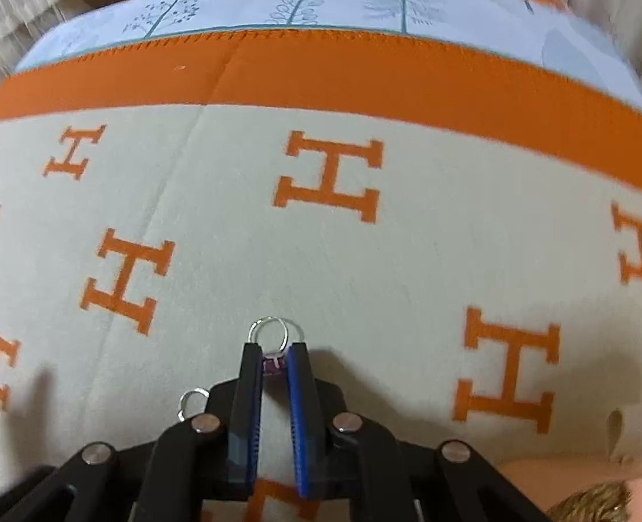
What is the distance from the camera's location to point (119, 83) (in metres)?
0.21

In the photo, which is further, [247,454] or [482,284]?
[482,284]

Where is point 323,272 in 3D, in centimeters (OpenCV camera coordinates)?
(0.1, 0.4, 14.2)

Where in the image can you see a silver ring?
(268, 334)

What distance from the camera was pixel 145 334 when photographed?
0.454 ft

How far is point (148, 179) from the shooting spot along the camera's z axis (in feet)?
0.55

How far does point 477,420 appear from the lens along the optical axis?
0.12 m

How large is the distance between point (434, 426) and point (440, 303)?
0.155 ft

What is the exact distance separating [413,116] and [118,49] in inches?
9.88

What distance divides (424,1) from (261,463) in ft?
1.02

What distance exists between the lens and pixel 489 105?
16.8cm

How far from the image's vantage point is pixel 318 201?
15.4cm

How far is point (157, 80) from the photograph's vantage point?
201 millimetres

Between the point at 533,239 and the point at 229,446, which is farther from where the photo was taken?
the point at 533,239

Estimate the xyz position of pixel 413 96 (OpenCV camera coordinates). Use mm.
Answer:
(52, -88, 173)

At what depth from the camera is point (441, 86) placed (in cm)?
17.5

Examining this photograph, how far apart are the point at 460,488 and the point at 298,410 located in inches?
1.77
